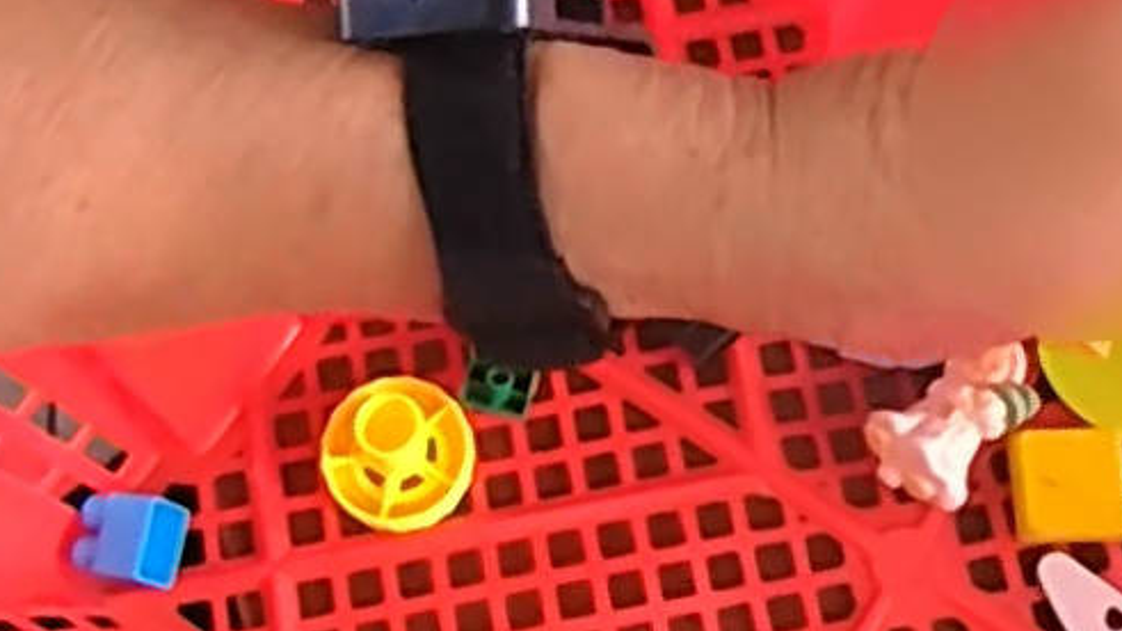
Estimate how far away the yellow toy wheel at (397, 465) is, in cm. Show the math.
Edge pixels: (319, 456), (476, 454)
Physical size ≈ 4.7 cm
Apparent size = sqrt((476 - 319)^2 + (456 - 454)^2) = 157 px
Focal length ≈ 1470 px
Distance from the camera = focal length * physical size / apparent size = 1470 * 4.7 / 157 = 44.0 cm
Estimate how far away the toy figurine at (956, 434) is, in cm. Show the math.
Edge pixels: (877, 474), (1029, 371)
Physical size ≈ 5.4 cm
Apparent size = sqrt((1029 - 877)^2 + (474 - 371)^2) = 184 px
Distance from the camera = focal length * physical size / apparent size = 1470 * 5.4 / 184 = 43.1 cm
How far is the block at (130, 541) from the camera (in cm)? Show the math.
Edge pixels: (71, 545), (187, 544)
Physical size ≈ 3.4 cm
Apparent size = sqrt((187 - 71)^2 + (545 - 544)^2) = 116 px
Distance from the camera = focal length * physical size / apparent size = 1470 * 3.4 / 116 = 43.1 cm
